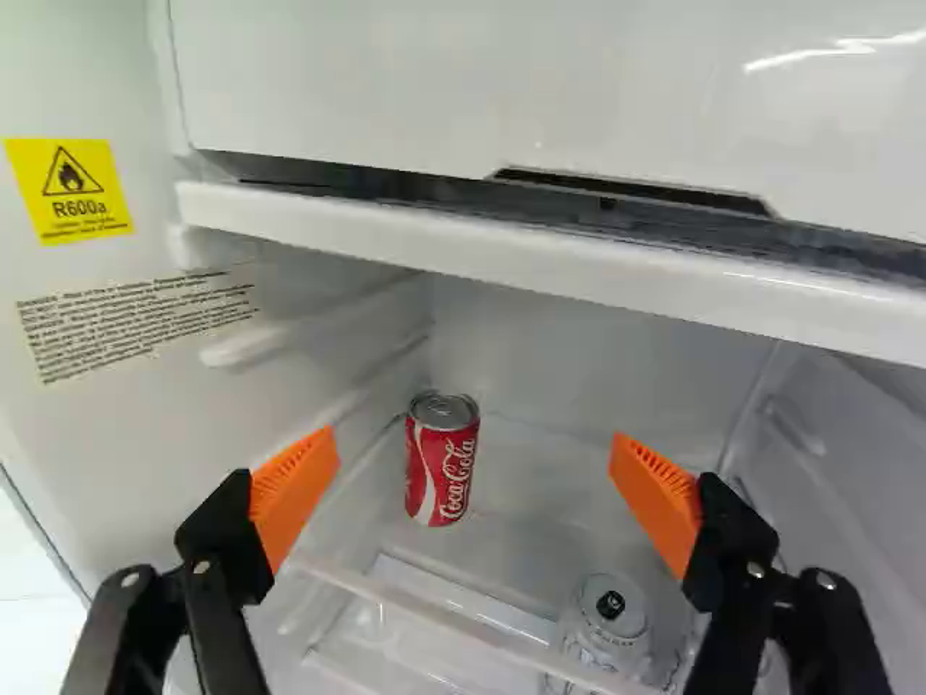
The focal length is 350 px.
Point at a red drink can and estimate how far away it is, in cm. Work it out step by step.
Location: (442, 478)
Edge pixels: (442, 394), (442, 526)
Apparent size = 526 − 394 = 132 px
True size ≈ 11.1 cm
Depth = focal length × true size ÷ apparent size = 350 × 11.1 ÷ 132 = 29.4 cm
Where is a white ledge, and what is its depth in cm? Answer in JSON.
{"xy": [579, 268], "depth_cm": 10.6}
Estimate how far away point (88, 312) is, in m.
0.13
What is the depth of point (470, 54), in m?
0.09
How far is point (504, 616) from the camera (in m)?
0.39
